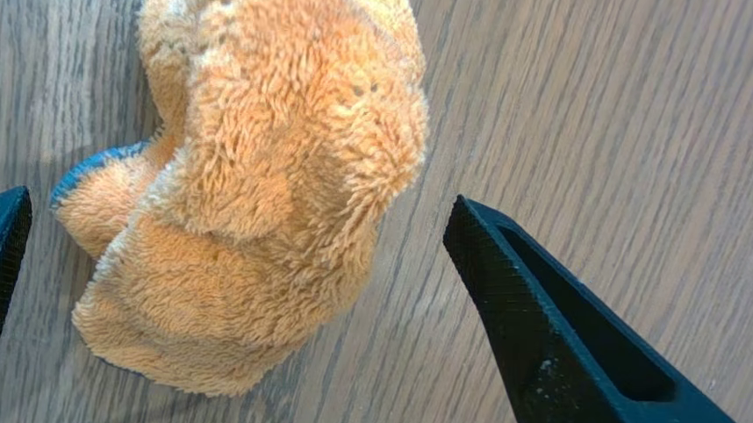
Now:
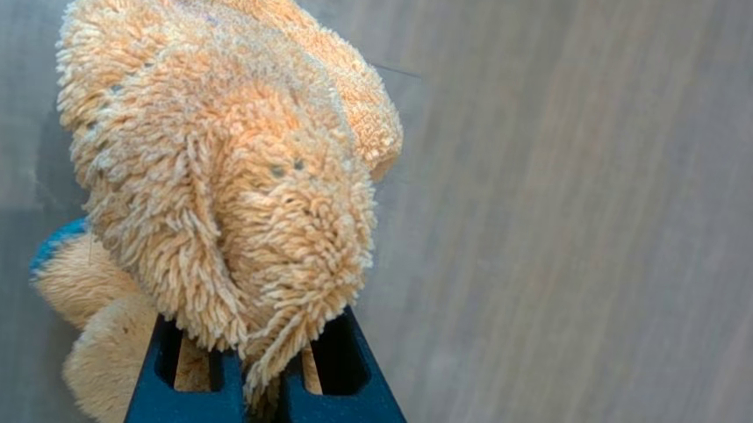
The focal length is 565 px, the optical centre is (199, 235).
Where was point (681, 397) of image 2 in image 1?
[638, 279]
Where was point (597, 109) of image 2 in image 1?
out of view
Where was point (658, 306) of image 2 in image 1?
[622, 193]
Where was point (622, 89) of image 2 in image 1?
out of view
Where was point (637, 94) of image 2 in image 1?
out of view
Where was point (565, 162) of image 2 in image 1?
[539, 53]
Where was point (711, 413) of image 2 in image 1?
[664, 294]
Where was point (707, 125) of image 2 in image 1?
[678, 16]
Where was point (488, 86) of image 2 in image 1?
out of view
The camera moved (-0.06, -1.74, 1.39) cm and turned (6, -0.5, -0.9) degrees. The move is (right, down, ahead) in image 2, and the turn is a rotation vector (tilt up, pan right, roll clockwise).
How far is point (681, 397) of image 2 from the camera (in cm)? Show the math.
Same point in image 1: (638, 279)
Lens distortion: too large to triangulate
Estimated depth ≈ 21.7 cm
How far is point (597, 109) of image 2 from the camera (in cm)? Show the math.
Same point in image 1: out of view, so can't triangulate
Estimated depth ≈ 18.8 cm
